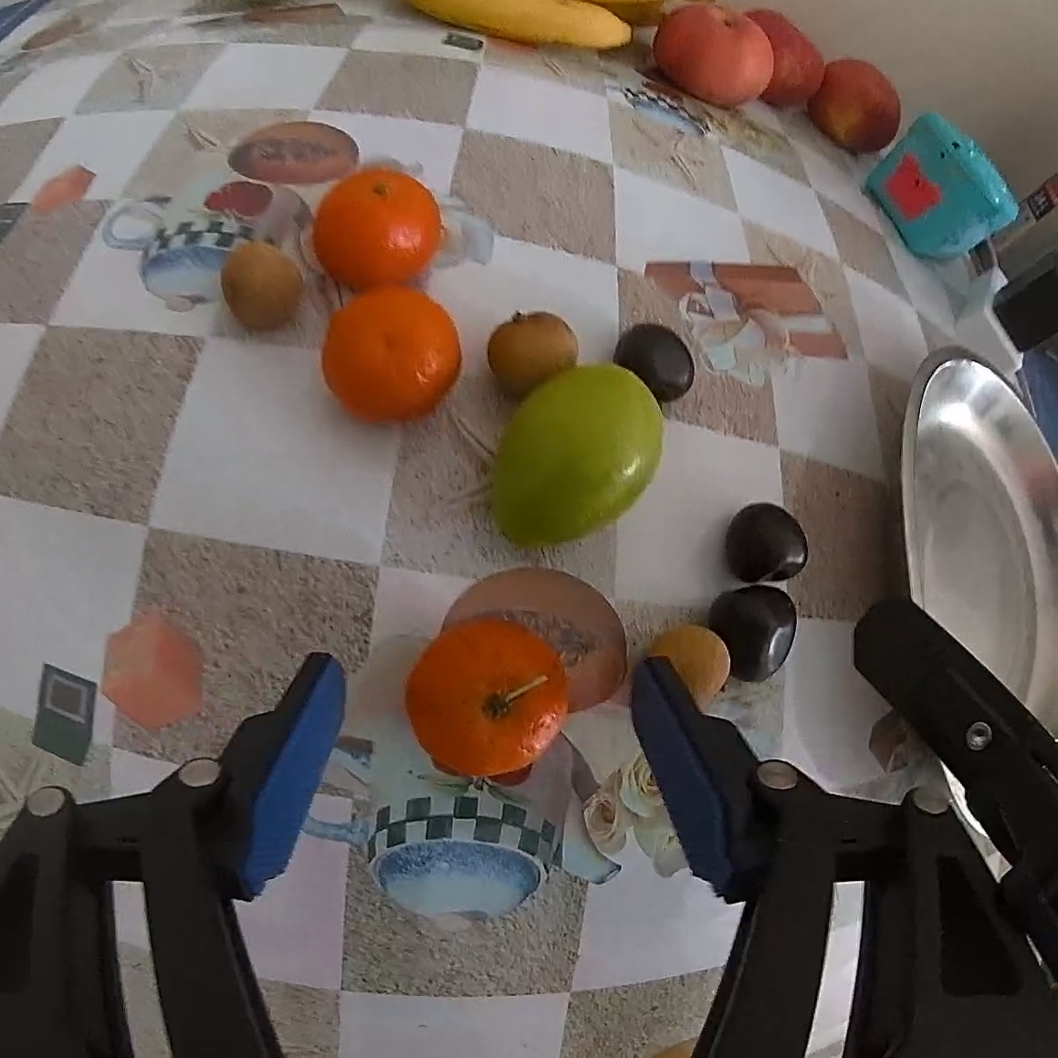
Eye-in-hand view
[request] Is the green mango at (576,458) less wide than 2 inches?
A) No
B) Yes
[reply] B
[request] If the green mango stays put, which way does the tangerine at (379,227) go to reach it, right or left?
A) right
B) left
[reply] A
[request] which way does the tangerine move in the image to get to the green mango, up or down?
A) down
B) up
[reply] A
